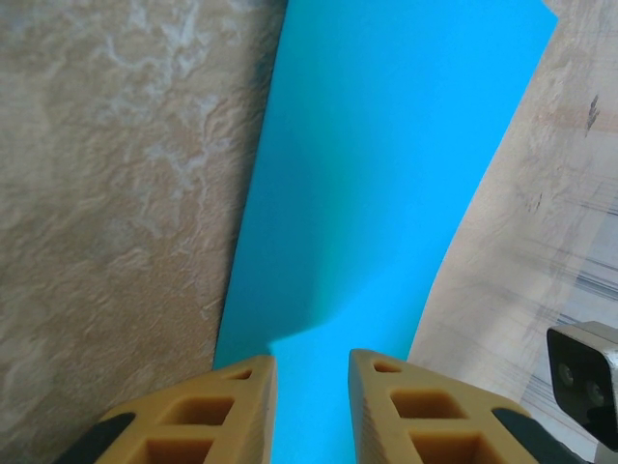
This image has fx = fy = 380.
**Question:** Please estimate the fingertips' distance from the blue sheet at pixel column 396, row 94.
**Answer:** approximately 6.9 centimeters

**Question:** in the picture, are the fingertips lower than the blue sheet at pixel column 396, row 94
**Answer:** yes

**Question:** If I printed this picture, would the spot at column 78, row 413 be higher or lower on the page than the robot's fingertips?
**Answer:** lower

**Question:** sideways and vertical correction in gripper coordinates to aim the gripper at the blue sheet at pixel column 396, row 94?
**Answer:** 2.0 centimeters to the right; 6.2 centimeters up

